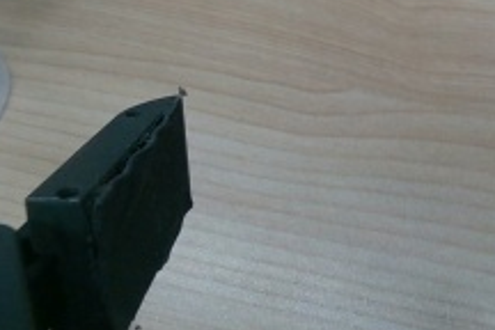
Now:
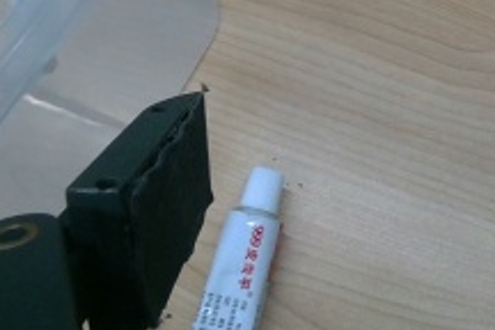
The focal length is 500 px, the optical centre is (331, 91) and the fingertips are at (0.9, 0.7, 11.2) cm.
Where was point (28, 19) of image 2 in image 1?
out of view
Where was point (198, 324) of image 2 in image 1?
out of view
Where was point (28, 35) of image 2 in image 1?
out of view
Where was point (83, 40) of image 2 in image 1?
out of view
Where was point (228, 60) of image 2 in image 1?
[15, 143]
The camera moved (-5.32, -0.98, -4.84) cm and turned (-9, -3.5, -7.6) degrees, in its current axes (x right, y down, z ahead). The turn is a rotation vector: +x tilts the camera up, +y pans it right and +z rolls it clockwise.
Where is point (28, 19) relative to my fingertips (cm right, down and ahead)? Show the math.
Match in image 1: out of view, so can't triangulate
Depth by eye ≈ 11.9 cm
Right of the camera = (x - centre x) × depth / focal length = (28 - 331) × 11.9 / 500 = -7.2 cm
Down from the camera = (y - centre y) × depth / focal length = (19 - 91) × 11.9 / 500 = -1.7 cm
Offset = (right, down, depth) - fingertips = (-7.2, -1.7, 11.9) - (0.9, 0.7, 11.2) = (-8.1, -2.4, 0.7) cm
If I closed now, would that point be between the fingertips? no
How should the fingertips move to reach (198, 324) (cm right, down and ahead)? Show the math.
Match in image 1: out of view, so can't triangulate
Depth by eye ≈ 16.9 cm
Right of the camera = (x - centre x) × depth / focal length = (198 - 331) × 16.9 / 500 = -4.5 cm
Down from the camera = (y - centre y) × depth / focal length = (324 - 91) × 16.9 / 500 = 7.9 cm
Offset = (right, down, depth) - fingertips = (-4.5, 7.9, 16.9) - (0.9, 0.7, 11.2) = (-5.4, 7.2, 5.7) cm
If I closed now, would that point be between the fingertips? no
